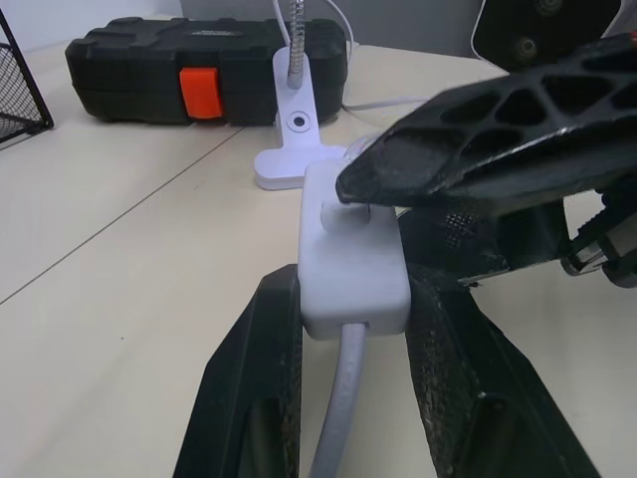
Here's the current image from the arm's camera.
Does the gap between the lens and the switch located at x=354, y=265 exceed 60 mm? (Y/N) Y
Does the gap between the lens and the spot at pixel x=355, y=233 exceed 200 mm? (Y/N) N
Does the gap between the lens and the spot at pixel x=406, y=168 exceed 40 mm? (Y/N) Y
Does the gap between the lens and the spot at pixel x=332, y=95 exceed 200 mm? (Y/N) Y
